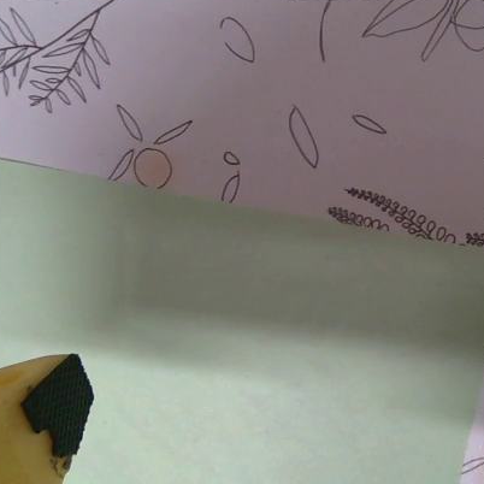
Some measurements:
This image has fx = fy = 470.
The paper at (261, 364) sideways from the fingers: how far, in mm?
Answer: Left 13 mm
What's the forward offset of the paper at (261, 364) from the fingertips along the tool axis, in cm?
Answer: 0.9 cm
